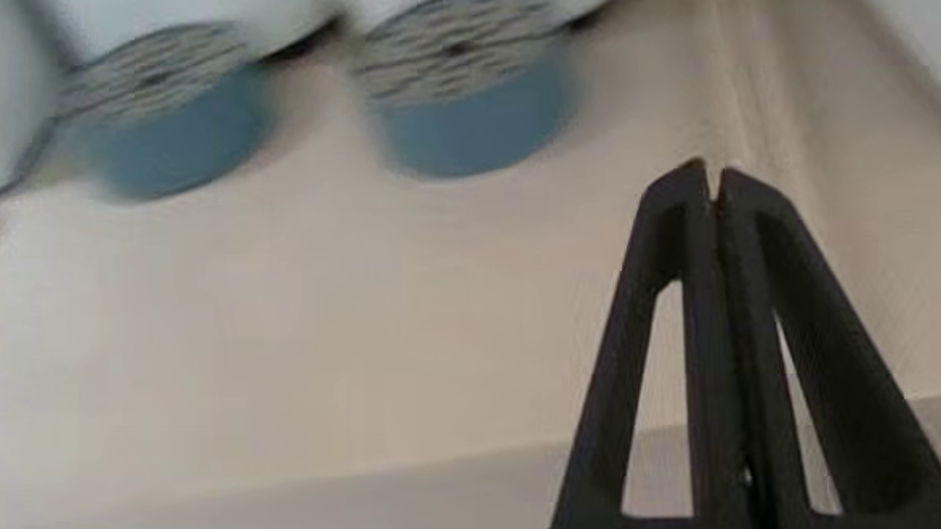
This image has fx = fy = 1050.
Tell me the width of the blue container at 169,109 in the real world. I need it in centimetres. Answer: 10.9 cm
